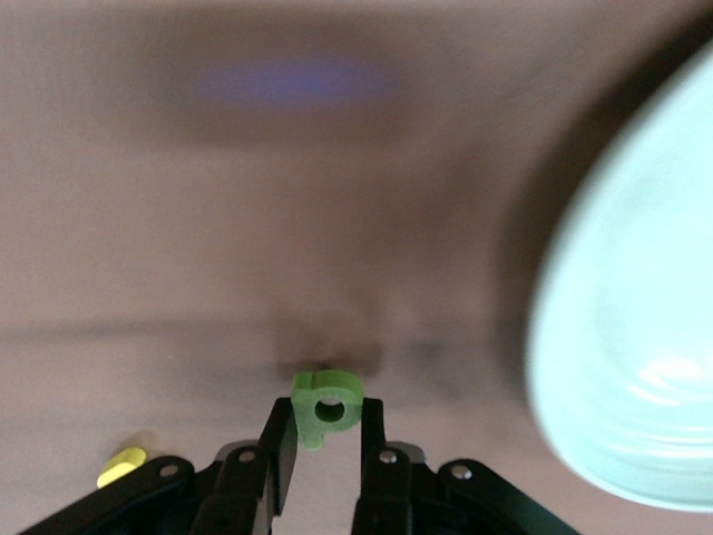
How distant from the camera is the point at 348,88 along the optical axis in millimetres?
113

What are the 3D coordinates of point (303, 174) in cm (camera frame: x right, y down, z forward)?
(-1.6, -2.7, 12.4)

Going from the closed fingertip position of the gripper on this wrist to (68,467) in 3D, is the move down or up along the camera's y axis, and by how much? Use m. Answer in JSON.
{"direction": "down", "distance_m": 0.025}

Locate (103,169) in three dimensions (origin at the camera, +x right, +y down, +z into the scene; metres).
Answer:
(-0.072, -0.028, 0.120)

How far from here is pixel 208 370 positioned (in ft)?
0.52

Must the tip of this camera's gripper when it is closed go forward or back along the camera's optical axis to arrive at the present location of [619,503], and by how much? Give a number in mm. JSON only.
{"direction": "forward", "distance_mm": 49}

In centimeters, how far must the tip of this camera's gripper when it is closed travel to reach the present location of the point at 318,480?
4.8

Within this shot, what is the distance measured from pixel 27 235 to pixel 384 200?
0.11 metres

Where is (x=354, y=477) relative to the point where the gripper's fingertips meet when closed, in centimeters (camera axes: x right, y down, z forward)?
(0.9, 3.4, 3.0)

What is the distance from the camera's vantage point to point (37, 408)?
0.17 metres

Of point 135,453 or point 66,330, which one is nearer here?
point 66,330

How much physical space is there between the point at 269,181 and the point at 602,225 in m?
0.10

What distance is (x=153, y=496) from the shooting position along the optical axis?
0.330 ft

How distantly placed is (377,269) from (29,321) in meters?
0.12

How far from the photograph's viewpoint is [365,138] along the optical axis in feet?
0.39

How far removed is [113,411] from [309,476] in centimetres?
8.6

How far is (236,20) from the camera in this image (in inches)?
4.09

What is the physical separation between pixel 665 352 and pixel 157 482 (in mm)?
172

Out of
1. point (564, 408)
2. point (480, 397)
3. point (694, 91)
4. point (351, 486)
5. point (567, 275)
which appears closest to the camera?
point (694, 91)

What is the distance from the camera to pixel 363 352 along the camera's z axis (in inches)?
6.19

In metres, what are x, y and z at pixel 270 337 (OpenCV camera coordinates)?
(-0.031, 0.024, 0.152)

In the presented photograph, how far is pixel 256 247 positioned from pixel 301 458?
103 mm

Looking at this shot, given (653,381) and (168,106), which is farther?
(653,381)

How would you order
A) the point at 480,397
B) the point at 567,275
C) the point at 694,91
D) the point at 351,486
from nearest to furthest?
the point at 694,91
the point at 567,275
the point at 480,397
the point at 351,486

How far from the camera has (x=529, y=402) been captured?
17.4cm

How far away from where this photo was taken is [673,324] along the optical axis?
0.496ft

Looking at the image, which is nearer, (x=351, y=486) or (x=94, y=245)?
(x=94, y=245)
